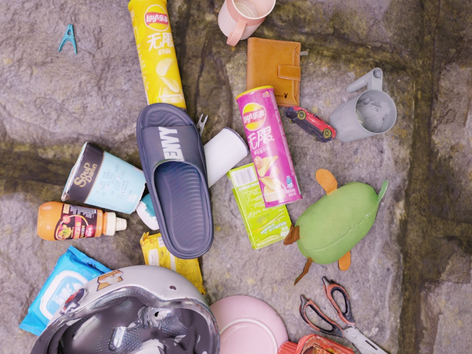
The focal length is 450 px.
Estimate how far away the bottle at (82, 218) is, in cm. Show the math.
Edges: (37, 220), (126, 220)
Real size parallel to the image plane ≈ 15.4 cm
Apparent size = 126 - 37 = 89 px
Distance = focal length · real size / apparent size = 450 · 15.4 / 89 = 77.9 cm
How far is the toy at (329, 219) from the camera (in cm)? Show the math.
Edges: (386, 180), (295, 283)
Real size parallel to the image plane ≈ 25.6 cm
Apparent size = √((386 - 295)² + (283 - 180)²) = 137 px
Distance = focal length · real size / apparent size = 450 · 25.6 / 137 = 84.1 cm
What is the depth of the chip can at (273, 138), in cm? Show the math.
Edges: (253, 88), (284, 204)
Real size parallel to the image plane ≈ 21.6 cm
Apparent size = √((284 - 253)² + (204 - 88)²) = 120 px
Distance = focal length · real size / apparent size = 450 · 21.6 / 120 = 81.0 cm
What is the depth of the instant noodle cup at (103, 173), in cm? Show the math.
Edges: (71, 169), (140, 201)
Real size parallel to the image plane ≈ 12.9 cm
Apparent size = √((140 - 71)² + (201 - 169)²) = 76 px
Distance = focal length · real size / apparent size = 450 · 12.9 / 76 = 76.4 cm
